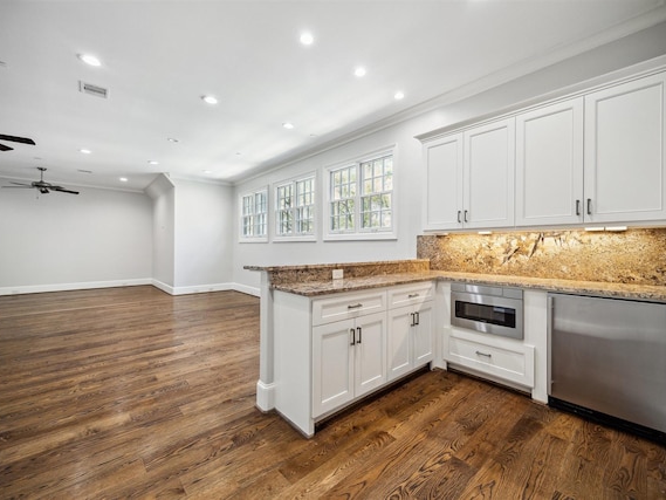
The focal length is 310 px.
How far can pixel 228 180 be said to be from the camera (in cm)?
804

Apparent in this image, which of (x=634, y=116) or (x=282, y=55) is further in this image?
(x=282, y=55)

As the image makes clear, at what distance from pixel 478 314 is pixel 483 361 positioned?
0.41 meters

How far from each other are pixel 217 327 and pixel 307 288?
10.1 ft

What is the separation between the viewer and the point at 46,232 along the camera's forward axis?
804 cm

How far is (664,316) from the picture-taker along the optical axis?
6.14 feet

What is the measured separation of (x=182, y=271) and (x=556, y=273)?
291 inches

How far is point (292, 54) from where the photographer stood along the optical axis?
2.77 meters

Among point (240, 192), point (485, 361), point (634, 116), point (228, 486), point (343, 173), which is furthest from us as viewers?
point (240, 192)

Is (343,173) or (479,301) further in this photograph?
(343,173)

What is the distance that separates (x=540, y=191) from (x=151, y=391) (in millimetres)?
3643

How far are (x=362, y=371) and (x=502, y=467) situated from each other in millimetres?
982

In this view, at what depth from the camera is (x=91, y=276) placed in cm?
858

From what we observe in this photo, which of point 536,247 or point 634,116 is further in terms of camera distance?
point 536,247

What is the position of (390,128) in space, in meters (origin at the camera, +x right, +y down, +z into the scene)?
(0.77, -1.64, 4.18)

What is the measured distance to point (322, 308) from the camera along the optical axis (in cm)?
204

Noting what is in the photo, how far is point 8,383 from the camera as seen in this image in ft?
9.13

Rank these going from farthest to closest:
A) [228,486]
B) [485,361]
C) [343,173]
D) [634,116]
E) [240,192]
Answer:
[240,192] → [343,173] → [485,361] → [634,116] → [228,486]

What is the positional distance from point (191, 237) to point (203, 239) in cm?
28

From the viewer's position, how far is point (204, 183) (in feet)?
25.7

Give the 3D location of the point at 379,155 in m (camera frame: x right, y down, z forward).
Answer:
(0.66, -1.33, 4.35)

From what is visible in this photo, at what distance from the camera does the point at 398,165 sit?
4.06 metres

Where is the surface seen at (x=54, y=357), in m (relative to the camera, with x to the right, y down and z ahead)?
(-3.00, 1.16, 3.42)
